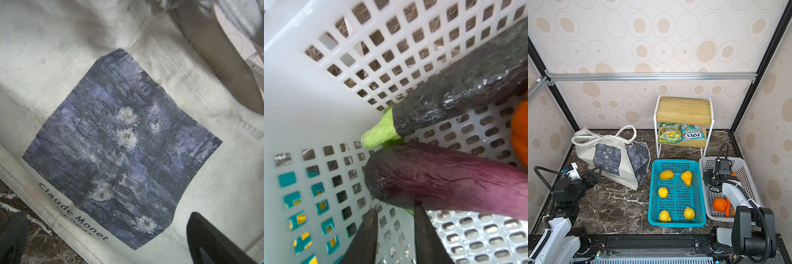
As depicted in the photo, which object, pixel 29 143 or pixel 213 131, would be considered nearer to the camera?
pixel 29 143

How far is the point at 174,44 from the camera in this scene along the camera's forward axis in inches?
6.37

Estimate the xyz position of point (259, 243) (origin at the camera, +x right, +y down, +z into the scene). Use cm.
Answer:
(12.5, 10.5, 18.5)

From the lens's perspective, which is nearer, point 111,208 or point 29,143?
point 29,143

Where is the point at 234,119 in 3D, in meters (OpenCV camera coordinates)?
(0.098, -0.011, 0.176)

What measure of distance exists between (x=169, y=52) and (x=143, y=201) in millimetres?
142

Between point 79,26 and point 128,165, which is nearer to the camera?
point 79,26

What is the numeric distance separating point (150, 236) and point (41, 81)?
189 mm

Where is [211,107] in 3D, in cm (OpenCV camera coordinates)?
(7.7, -2.3, 17.3)

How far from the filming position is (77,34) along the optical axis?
0.451ft

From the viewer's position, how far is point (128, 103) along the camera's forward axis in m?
0.16

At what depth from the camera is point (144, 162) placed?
0.17 metres

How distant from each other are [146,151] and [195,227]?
85mm

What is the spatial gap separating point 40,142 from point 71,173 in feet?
0.14

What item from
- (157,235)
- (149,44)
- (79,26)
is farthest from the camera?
(157,235)

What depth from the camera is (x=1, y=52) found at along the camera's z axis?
0.12 m

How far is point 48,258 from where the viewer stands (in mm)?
190

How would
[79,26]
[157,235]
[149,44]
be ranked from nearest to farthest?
[79,26]
[149,44]
[157,235]

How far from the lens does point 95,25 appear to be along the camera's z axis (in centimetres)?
13.5

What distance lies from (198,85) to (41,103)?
0.15 m

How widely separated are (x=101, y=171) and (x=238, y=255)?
0.12m

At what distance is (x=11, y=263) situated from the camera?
0.237ft

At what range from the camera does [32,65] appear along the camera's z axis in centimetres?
13.2
